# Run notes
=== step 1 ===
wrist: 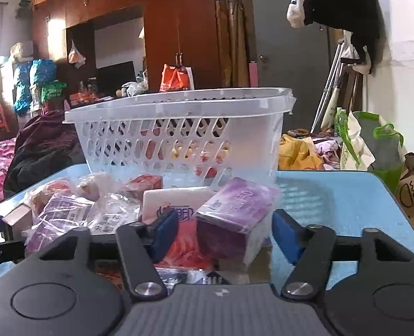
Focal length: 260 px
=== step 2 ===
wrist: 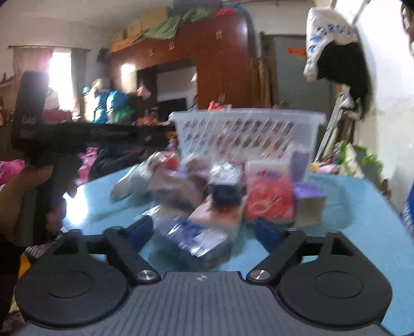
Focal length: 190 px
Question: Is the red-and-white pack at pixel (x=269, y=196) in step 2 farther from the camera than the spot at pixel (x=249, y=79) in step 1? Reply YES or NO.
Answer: NO

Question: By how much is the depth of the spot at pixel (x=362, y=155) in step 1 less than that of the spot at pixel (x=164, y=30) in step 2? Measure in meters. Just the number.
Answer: 1.75

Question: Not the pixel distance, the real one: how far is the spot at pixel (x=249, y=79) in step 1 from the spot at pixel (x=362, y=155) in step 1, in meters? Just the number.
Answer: 2.15

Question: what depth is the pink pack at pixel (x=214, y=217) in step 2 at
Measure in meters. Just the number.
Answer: 0.19

